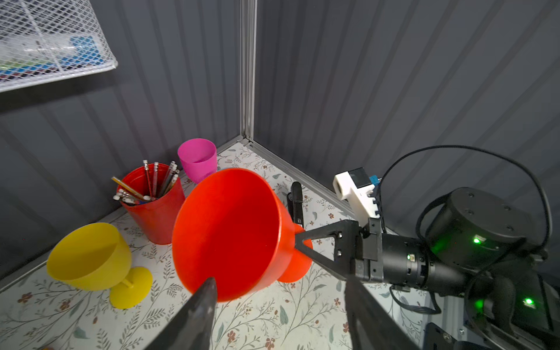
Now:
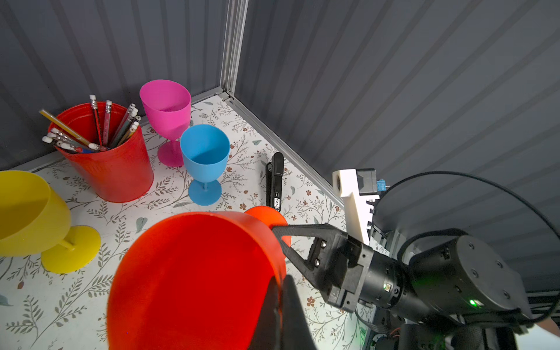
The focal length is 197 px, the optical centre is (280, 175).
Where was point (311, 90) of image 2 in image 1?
[318, 122]
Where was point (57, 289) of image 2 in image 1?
[120, 323]
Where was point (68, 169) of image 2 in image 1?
[127, 221]
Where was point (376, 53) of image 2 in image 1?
[367, 80]
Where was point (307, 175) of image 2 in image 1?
[328, 199]
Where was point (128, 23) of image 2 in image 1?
[167, 103]
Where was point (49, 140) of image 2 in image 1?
[117, 198]
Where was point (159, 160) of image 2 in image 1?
hidden
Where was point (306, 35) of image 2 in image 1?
[305, 79]
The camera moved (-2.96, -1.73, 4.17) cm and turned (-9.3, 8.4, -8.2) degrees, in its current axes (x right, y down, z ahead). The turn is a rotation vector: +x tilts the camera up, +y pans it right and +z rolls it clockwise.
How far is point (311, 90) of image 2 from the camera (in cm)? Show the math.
Same point in image 1: (318, 122)
Lens distortion: small, but non-square pixels can throw off triangulation
Depth ≈ 53.9 cm
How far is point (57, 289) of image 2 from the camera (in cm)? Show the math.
Same point in image 1: (120, 323)
Lens distortion: small, but non-square pixels can throw off triangulation
Depth ≈ 31.0 cm
